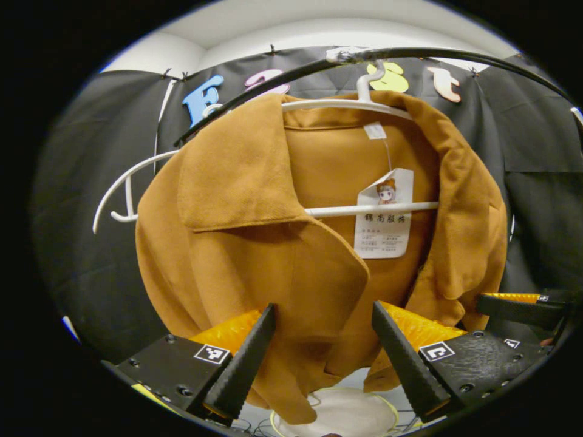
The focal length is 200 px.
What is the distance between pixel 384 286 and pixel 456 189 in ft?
0.315

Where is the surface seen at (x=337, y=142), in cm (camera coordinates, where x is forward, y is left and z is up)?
(11.4, -2.8, 5.6)

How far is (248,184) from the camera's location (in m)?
0.099

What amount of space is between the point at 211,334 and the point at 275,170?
104 millimetres

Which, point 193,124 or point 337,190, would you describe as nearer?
point 337,190

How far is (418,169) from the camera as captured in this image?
4.43 inches

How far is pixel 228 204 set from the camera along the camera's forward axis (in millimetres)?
100

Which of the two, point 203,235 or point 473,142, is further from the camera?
point 473,142

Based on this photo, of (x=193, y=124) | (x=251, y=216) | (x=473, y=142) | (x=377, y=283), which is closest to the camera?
(x=251, y=216)

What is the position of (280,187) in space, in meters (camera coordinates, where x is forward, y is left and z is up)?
(0.100, 0.006, 0.018)

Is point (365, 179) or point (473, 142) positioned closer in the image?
point (365, 179)

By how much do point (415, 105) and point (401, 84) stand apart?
0.734 metres

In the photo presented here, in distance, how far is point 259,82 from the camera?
630 mm

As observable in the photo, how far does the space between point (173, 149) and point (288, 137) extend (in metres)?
0.890

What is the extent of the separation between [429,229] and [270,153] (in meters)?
0.128

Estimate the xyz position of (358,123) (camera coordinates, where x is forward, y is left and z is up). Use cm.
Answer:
(11.5, -4.4, 7.6)

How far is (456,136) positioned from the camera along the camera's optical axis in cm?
8.3

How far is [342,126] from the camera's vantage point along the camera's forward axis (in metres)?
0.116

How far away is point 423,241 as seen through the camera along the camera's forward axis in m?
0.122

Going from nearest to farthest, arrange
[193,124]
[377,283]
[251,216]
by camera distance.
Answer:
[251,216] < [377,283] < [193,124]

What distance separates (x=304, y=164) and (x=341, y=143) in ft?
0.095

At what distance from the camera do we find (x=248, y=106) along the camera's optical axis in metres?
0.103

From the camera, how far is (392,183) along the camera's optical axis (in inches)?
4.51
